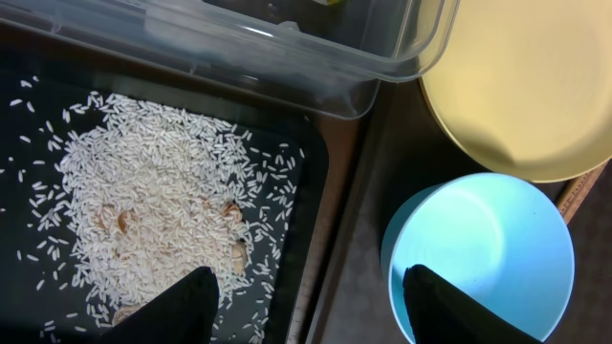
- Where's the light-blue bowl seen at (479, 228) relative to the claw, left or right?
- right
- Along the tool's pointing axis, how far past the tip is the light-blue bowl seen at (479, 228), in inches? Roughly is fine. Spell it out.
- five inches
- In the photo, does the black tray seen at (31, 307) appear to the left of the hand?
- yes
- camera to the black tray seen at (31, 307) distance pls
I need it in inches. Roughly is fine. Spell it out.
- eight inches
